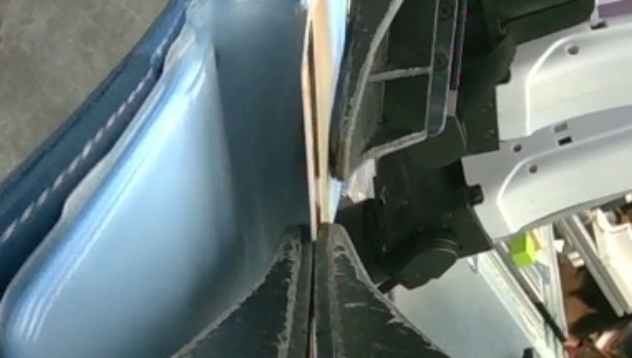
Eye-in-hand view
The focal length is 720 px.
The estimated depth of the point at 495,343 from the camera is 81.8 centimetres.
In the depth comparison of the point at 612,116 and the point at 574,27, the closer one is the point at 574,27.
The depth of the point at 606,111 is 43.2 centimetres.
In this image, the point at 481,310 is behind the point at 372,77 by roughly 61.6 centimetres.
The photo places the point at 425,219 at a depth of 46.4 centimetres.
